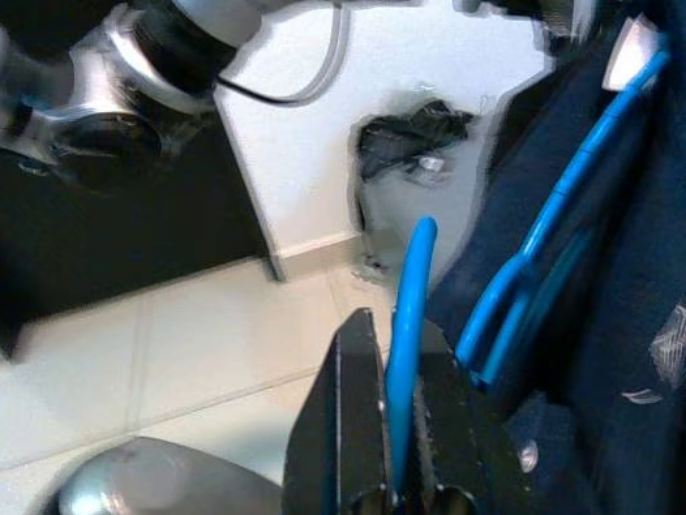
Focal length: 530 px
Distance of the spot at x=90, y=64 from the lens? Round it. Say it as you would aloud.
thirty centimetres

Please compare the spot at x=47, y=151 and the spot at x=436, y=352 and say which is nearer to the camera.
the spot at x=436, y=352

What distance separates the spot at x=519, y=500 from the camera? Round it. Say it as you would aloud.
six centimetres

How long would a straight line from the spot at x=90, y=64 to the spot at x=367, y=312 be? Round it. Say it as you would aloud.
twenty-nine centimetres

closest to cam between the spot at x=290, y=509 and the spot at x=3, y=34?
the spot at x=290, y=509

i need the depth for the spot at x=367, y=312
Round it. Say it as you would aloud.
nine centimetres

